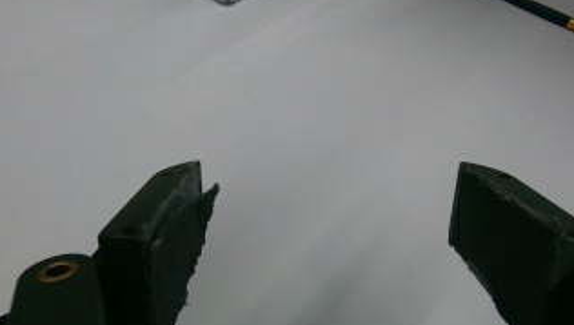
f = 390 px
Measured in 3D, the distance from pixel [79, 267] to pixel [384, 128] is 0.186 meters.
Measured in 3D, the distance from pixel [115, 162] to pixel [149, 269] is 0.148 meters.
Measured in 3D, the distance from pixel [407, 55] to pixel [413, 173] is 0.101 meters.
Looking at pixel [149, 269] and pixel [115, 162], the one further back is pixel [115, 162].
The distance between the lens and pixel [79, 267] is 0.066 meters.
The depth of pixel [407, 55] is 0.266 meters.
